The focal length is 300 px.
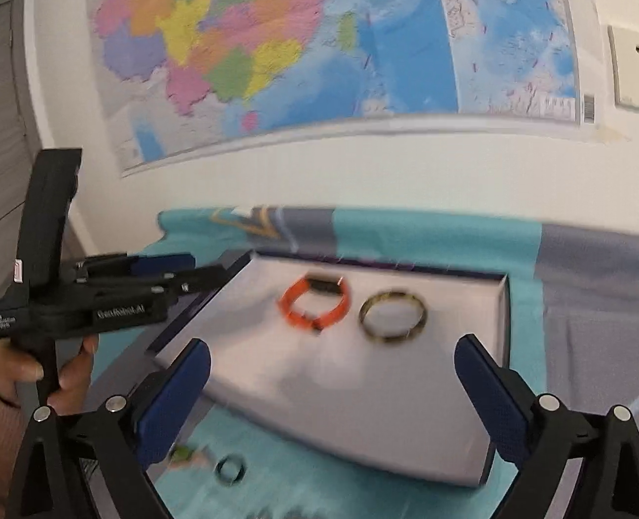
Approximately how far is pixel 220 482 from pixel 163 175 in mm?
582

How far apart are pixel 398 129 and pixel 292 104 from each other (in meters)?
0.138

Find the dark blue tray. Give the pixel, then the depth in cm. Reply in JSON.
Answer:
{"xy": [503, 310], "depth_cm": 22.0}

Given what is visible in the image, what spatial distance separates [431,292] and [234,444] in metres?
0.219

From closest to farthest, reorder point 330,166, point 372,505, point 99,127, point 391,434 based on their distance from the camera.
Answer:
point 372,505
point 391,434
point 330,166
point 99,127

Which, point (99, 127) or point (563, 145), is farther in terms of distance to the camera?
point (99, 127)

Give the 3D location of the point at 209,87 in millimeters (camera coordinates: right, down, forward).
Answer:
(-171, -261, 387)

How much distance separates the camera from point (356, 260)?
0.308 meters

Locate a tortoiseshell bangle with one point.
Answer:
(392, 315)

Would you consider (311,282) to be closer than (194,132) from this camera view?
Yes

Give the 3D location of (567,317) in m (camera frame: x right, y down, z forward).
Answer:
(0.223, 0.054, 0.201)

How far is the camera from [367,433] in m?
0.183

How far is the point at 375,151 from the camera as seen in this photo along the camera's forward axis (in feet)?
1.087

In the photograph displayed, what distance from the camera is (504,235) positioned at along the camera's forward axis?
0.283 m

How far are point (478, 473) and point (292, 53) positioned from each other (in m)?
0.437

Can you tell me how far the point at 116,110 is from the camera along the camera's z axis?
533 mm

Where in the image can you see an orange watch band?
(316, 303)

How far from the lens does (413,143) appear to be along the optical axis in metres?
0.304

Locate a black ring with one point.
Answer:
[230, 468]

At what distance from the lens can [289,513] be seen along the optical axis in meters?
0.142

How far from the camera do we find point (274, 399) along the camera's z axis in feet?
0.731
